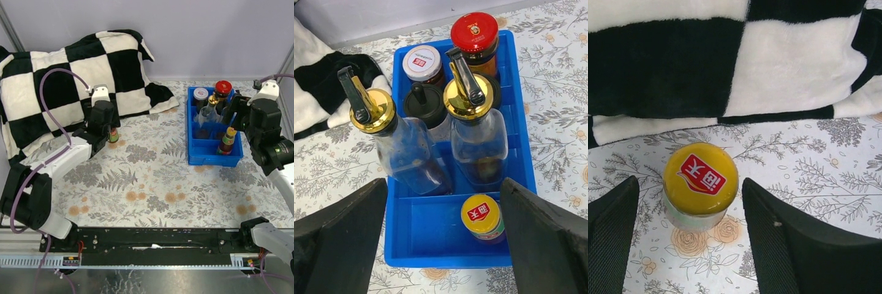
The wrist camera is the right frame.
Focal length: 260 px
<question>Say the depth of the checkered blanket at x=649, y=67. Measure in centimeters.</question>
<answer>Roughly 21 cm from the viewpoint.</answer>
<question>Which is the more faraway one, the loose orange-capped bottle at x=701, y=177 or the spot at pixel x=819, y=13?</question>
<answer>The spot at pixel x=819, y=13 is the more distant one.</answer>
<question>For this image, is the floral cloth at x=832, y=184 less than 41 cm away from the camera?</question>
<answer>Yes.</answer>
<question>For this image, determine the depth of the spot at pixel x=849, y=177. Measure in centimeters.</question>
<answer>It's roughly 33 cm from the lens.</answer>
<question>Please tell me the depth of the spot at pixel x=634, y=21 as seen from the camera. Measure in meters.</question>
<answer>0.17 m, roughly.</answer>
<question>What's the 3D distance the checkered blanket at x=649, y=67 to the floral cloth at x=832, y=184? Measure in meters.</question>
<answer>About 0.24 m apart.</answer>
